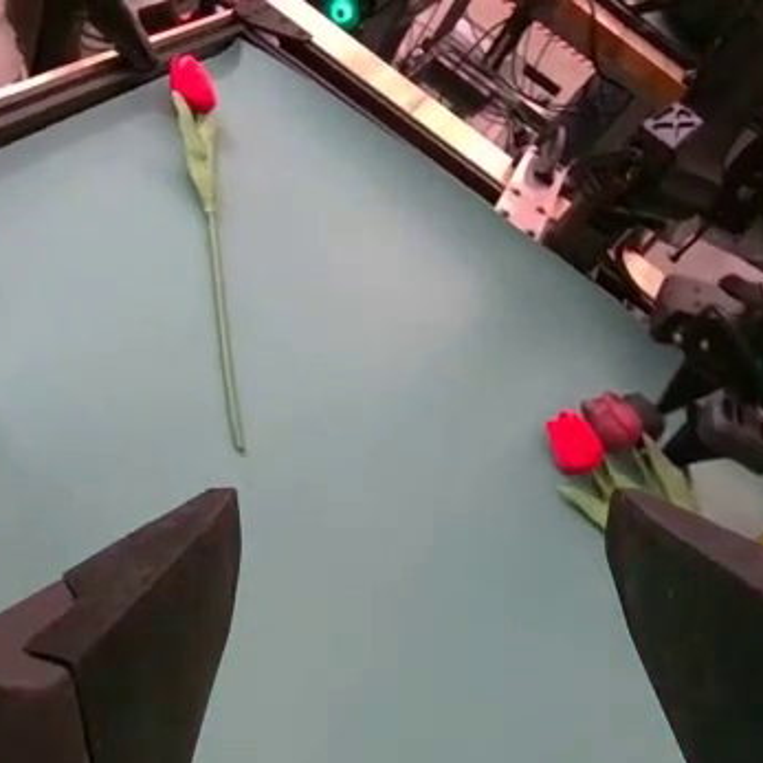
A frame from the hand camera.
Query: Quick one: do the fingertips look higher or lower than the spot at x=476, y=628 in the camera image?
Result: higher
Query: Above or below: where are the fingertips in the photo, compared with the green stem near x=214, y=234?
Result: below
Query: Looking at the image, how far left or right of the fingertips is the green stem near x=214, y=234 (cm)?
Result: left by 11.5 cm
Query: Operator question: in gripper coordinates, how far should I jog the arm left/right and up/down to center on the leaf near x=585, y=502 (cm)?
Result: right by 14.0 cm / down by 17.8 cm
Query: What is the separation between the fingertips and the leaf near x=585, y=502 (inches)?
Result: 16.2 in
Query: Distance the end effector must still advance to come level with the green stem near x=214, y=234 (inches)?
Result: 15.6 in
